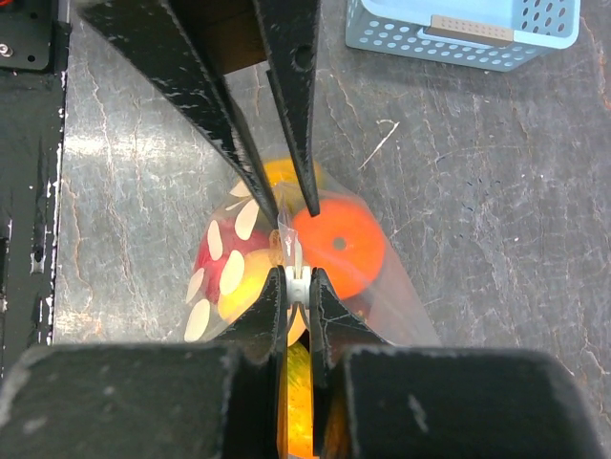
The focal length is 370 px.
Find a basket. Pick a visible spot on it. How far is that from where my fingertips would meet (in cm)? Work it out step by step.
Where the fingertips would meet: at (300, 272), depth ≈ 14.9 cm
Basket: at (497, 35), depth ≈ 32.3 cm
Forward = object depth - fingertip depth = 32.3 - 14.9 = 17.4 cm
Right of the fingertips ≈ 17.1 cm
Down from the fingertips ≈ -18.7 cm
Straight-line distance = sqrt(forward^2 + right^2 + down^2) = sqrt(17.4^2 + 17.1^2 + (-18.7)^2) = 30.7 cm
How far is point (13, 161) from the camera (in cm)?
34.1
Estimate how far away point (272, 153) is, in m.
0.38
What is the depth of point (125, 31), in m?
0.10
